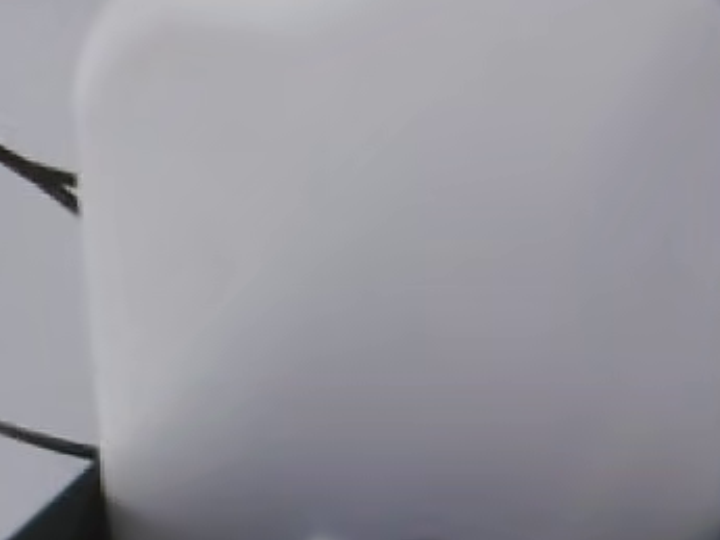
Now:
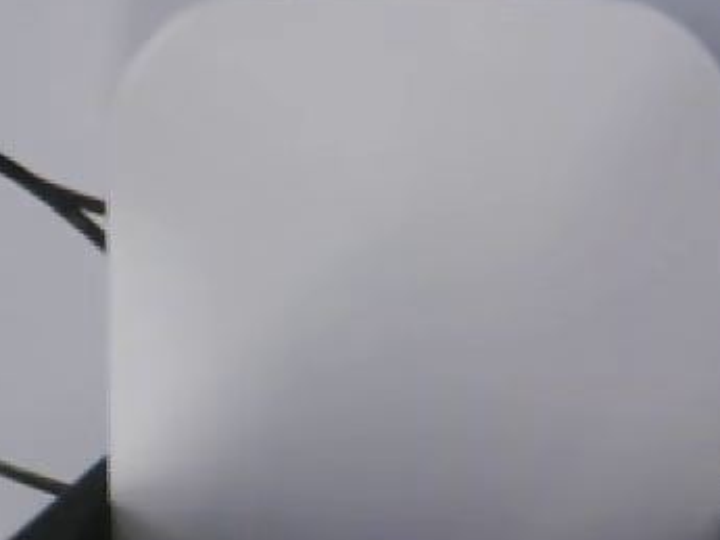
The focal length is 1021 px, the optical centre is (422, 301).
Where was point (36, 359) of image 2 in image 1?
[33, 328]
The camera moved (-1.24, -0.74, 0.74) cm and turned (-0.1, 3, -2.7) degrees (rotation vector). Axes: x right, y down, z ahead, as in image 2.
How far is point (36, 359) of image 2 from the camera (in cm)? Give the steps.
Same point in image 1: (33, 328)
Lens distortion: small
With the camera's turn undone = (33, 328) rotated by (0.1, -3, 2.7) degrees = (-30, 307)
Parallax in x = -30 - 36 = -66 px
Pixels from centre = -30 - 422 = -452 px
Depth = (focal length · move right - pixels from centre · move ahead) / parallax = (1021 · (-1.24) - (-452) · 0.74) / (-66) = (-1266.04 - (-334.48)) / (-66) = -931.56 / (-66) = 14.1 cm
